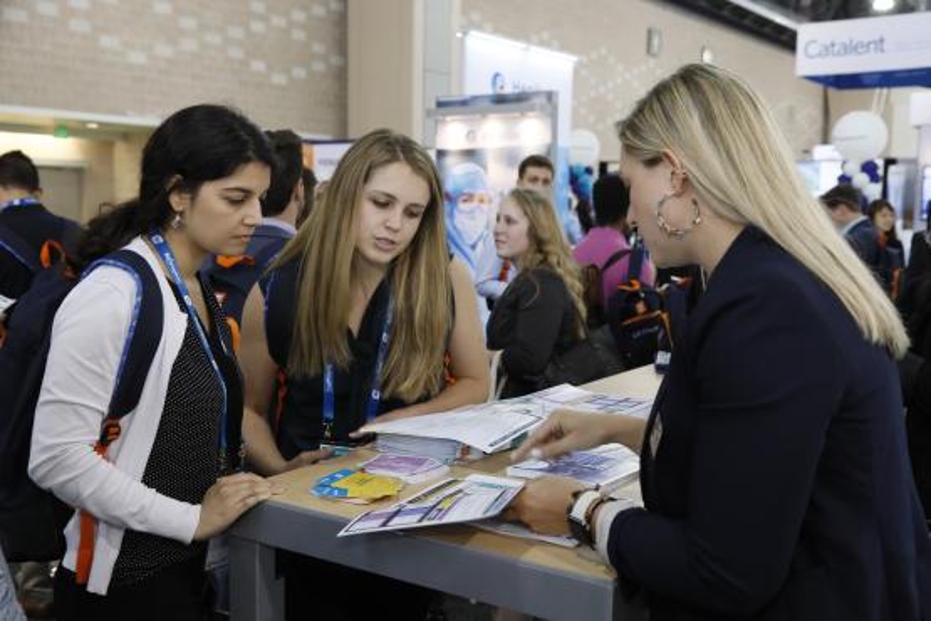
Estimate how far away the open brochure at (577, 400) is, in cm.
208.2
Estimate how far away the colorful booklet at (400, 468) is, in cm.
156.7
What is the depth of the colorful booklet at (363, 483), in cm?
145.9
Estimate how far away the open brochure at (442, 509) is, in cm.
130.9
